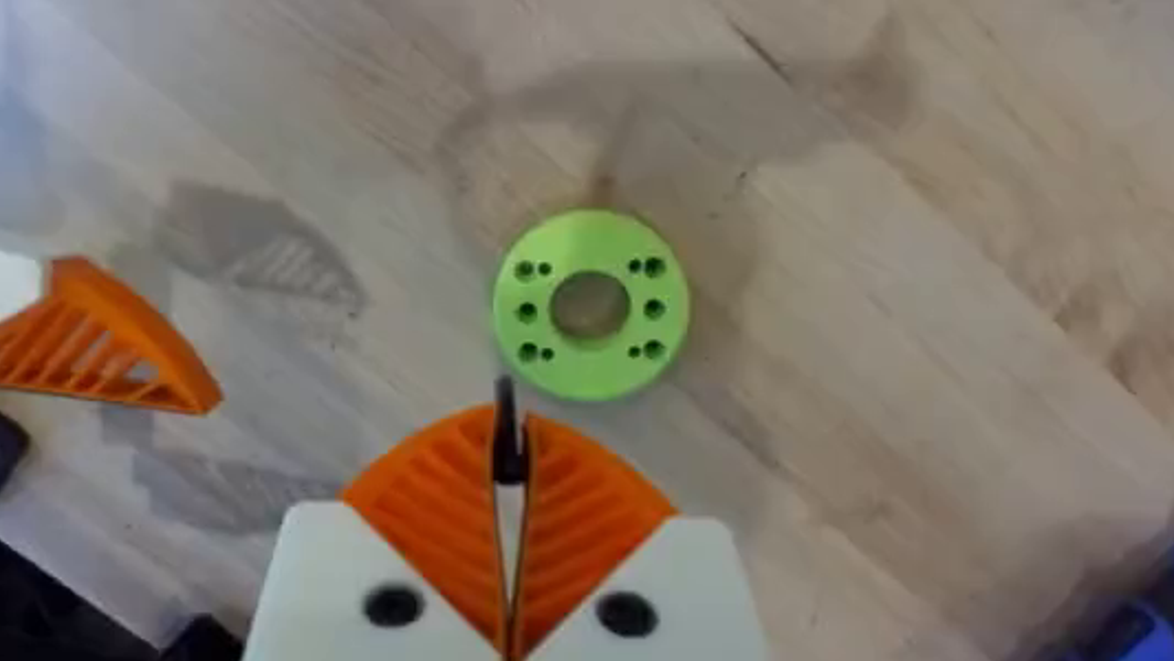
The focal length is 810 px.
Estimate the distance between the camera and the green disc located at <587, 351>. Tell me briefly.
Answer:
Close to 14.8 inches.
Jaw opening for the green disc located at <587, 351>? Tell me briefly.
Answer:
It's about 3.5 inches across.
